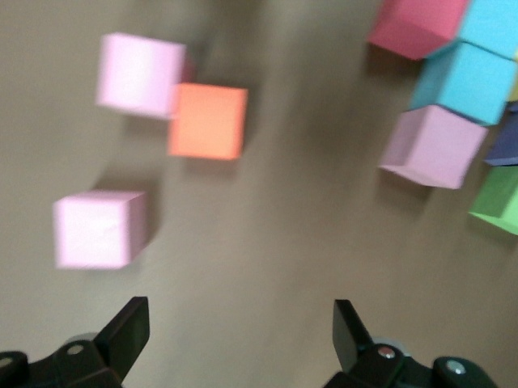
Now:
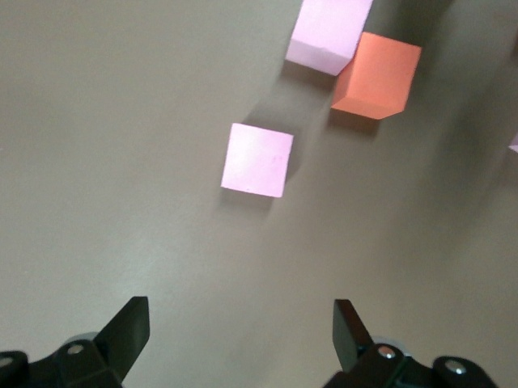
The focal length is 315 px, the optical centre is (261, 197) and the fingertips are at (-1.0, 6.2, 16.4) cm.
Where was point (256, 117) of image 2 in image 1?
[105, 178]
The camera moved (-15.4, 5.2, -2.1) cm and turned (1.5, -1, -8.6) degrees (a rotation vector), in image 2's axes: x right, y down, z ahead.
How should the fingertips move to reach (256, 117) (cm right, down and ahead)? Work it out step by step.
Match in image 1: (105, 178)
Lens distortion: small
Without the rotation = (105, 178) rotated by (-1.5, 1, 8.6) degrees = (116, 164)
Shift in x = 116 - 256 = -140 px
Pixels from centre = 116 - 261 = -145 px
Depth = (focal length × move right - pixels from centre × move ahead) / shift = (315 × (-15.4) - (-145) × (-2.1)) / (-140) = (-4851 - 304.5) / (-140) = -5155.5 / (-140) = 36.8 cm
Right of the camera = (x - centre x) × depth / focal length = (256 - 261) × 36.8 / 315 = -0.6 cm
Down from the camera = (y - centre y) × depth / focal length = (117 - 197) × 36.8 / 315 = -9.3 cm
Offset = (right, down, depth) - fingertips = (-0.6, -9.3, 36.8) - (-1.0, 6.2, 16.4) = (0.4, -15.5, 20.4) cm
Between the fingers? no
